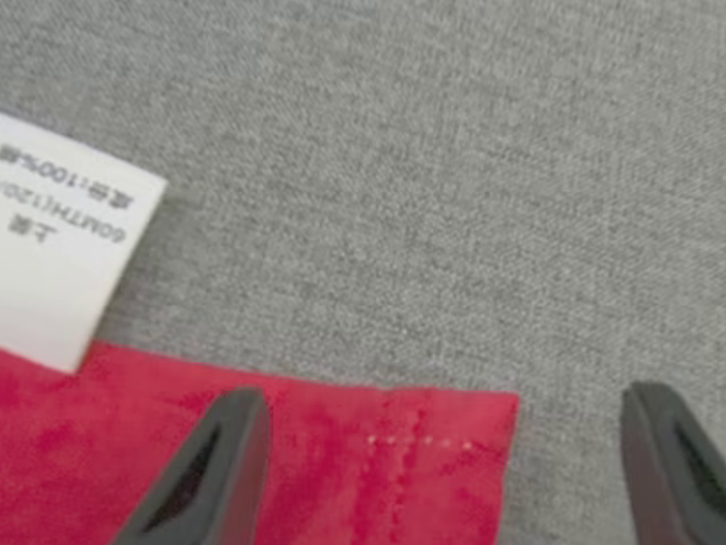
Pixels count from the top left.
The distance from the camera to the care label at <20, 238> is 0.115 meters.
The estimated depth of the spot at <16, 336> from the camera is 0.114 meters.
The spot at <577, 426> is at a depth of 0.126 meters.
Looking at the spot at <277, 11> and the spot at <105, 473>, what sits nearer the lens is the spot at <105, 473>.
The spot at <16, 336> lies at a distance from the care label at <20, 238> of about 0.012 meters.
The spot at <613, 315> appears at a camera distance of 0.133 meters.
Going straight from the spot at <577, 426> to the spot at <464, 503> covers 0.023 meters.
